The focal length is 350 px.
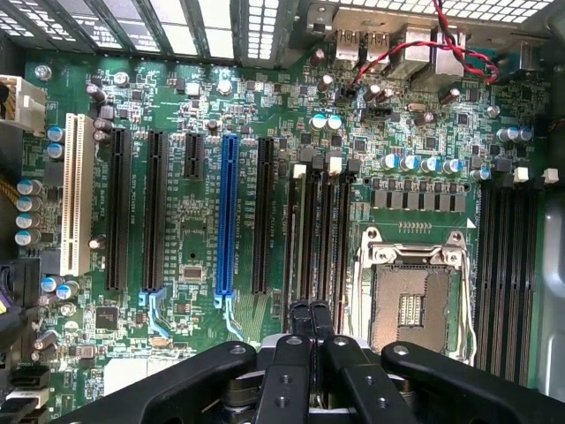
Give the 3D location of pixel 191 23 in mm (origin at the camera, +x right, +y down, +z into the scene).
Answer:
(-42, -90, 161)

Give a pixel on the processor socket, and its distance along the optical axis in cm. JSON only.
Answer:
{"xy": [410, 297], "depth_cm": 21.8}

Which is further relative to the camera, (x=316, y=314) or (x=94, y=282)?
(x=94, y=282)

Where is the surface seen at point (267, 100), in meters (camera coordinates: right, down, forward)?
(-0.009, -0.069, 0.207)

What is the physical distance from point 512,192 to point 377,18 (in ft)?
0.444

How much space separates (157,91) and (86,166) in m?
0.058

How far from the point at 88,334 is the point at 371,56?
227mm

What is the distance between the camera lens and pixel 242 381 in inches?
3.83

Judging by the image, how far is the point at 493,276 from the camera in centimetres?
22.2

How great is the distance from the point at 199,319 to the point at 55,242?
0.092m

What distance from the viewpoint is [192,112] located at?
0.201 metres

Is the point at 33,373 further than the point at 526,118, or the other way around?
the point at 526,118

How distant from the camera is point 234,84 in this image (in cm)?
20.5

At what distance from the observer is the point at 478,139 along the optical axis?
22.1cm

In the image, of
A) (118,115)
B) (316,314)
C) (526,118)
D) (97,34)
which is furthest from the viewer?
(526,118)

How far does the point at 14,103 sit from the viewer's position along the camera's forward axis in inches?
6.63

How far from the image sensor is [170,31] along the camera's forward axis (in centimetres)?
17.0

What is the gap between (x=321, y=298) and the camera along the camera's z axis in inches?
8.19
